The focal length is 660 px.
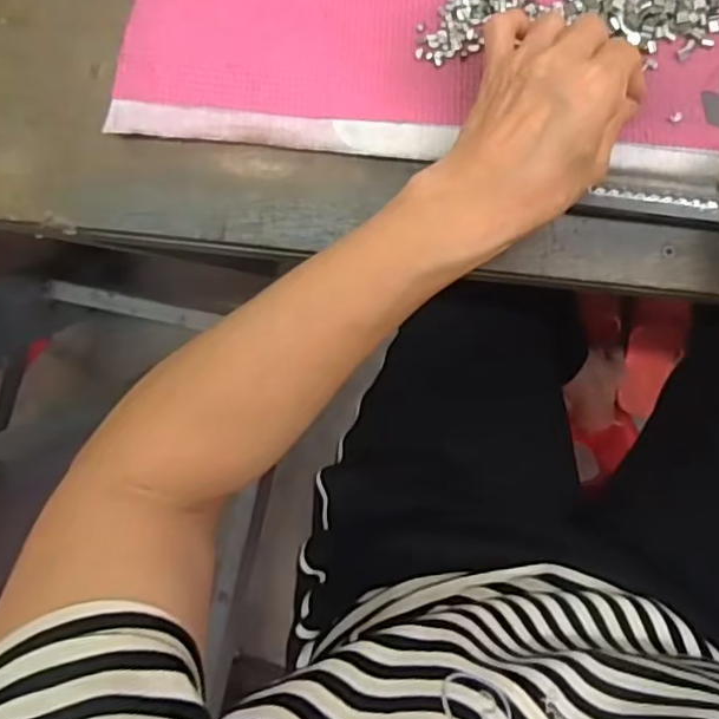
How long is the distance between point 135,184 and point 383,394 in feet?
0.924

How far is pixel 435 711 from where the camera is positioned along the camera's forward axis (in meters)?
0.267

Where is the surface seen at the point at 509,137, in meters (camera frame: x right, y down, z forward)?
(0.067, -0.099, 0.277)

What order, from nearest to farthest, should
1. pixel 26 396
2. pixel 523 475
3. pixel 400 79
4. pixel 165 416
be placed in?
pixel 165 416 → pixel 400 79 → pixel 523 475 → pixel 26 396

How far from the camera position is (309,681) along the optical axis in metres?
0.278

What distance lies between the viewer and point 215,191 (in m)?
0.391

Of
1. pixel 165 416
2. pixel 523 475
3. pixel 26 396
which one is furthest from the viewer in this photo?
pixel 26 396

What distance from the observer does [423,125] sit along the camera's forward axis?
0.354 metres

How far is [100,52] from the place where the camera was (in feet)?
1.313

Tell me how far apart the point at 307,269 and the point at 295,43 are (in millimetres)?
152

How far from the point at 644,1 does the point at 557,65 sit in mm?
105

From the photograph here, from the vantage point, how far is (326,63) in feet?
1.186

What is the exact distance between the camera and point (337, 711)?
26.7cm

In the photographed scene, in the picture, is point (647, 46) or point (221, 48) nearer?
point (647, 46)

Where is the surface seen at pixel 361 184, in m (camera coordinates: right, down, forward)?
(0.002, -0.101, 0.371)

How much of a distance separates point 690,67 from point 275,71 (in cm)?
23.7

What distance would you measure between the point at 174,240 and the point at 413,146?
15.1 centimetres

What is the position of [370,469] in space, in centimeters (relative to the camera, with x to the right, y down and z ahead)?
(1.4, 8.4, 58.4)

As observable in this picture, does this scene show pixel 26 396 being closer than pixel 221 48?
No

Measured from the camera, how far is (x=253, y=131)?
0.373 m

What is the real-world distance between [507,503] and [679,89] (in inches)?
14.50

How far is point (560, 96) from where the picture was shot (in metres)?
0.269
